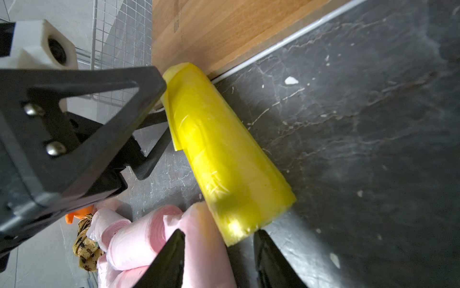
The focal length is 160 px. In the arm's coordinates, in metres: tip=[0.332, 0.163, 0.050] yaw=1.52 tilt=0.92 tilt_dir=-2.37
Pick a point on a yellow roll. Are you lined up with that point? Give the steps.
Yellow roll: at (248, 194)
Where the gripper would land if lowered vertically: (222, 236)
Offset right in the image ≈ 0.015 m
Offset up in the image ≈ 0.024 m
Image right, in the arm's axes = (cos(yaw), sin(yaw)) = (cos(1.52), sin(1.52)) = (0.051, 0.999)
Image up, in the arm's axes = (-sin(yaw), cos(yaw)) = (-0.999, 0.051)
Move = offset right · image right + offset up · image up = 0.015 · (0.051, 0.999) + 0.024 · (-0.999, 0.051) = (-0.023, 0.016) m
Target = tip + move = (0.332, 0.163) + (-0.023, 0.016) = (0.309, 0.179) m
Distance to move = √((-0.023)² + 0.016²) = 0.028 m
Lined up (within 0.02 m)? 0.028 ≥ 0.02, so no
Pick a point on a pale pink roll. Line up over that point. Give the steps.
Pale pink roll: at (138, 242)
Where the gripper would land if lowered vertically: (222, 236)
Offset right in the image ≈ -0.115 m
Offset up in the image ≈ -0.038 m
Image right, in the arm's axes = (cos(yaw), sin(yaw)) = (cos(1.52), sin(1.52)) = (0.051, 0.999)
Image up, in the arm's axes = (-sin(yaw), cos(yaw)) = (-0.999, 0.051)
Move = offset right · image right + offset up · image up = -0.115 · (0.051, 0.999) + (-0.038) · (-0.999, 0.051) = (0.032, -0.117) m
Target = tip + move = (0.332, 0.163) + (0.032, -0.117) = (0.364, 0.046) m
Distance to move = √(0.032² + (-0.117)²) = 0.121 m
Already lined up (within 0.02 m)? 0.121 ≥ 0.02, so no
